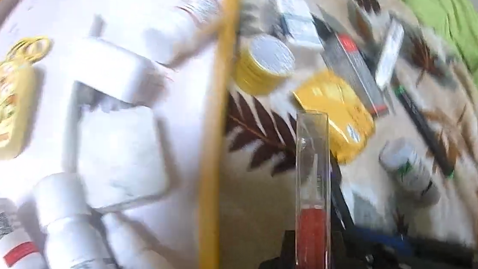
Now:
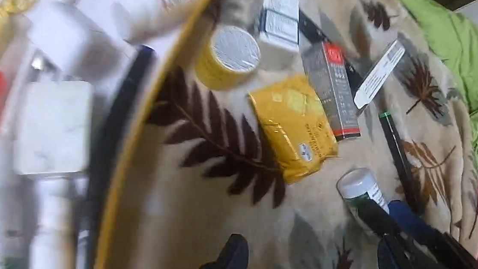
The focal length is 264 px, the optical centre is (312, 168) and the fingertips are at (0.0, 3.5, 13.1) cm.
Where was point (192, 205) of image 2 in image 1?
[267, 203]
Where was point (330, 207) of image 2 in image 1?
[378, 181]
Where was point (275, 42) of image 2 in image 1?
[300, 42]
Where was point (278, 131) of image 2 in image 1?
[326, 120]
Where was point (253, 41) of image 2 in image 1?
[282, 45]
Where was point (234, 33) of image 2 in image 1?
[265, 40]
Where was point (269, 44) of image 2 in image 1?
[295, 45]
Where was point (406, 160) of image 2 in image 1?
[427, 127]
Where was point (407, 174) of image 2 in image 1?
[431, 139]
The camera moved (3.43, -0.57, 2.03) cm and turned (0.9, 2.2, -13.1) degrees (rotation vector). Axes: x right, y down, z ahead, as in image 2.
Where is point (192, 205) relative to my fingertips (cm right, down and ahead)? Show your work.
Match in image 1: (267, 203)
Lens distortion: too large to triangulate
Depth ≈ 15.2 cm
Right of the camera ≈ -7.6 cm
Down from the camera ≈ 2.3 cm
From the fingertips = (right, down, depth) − fingertips = (-7.6, 2.3, 15.2) − (0.0, 3.5, 13.1) = (-7.6, -1.2, 2.1) cm
Between the fingers? no
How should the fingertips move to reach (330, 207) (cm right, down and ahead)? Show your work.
Match in image 1: (378, 181)
Lens distortion: too large to triangulate
Depth ≈ 23.1 cm
Right of the camera = (x − centre x) × depth / focal length = (330 − 312) × 23.1 / 264 = 1.6 cm
Down from the camera = (y − centre y) × depth / focal length = (207 − 168) × 23.1 / 264 = 3.4 cm
From the fingertips = (right, down, depth) − fingertips = (1.6, 3.4, 23.1) − (0.0, 3.5, 13.1) = (1.6, -0.1, 10.0) cm
Between the fingers? no
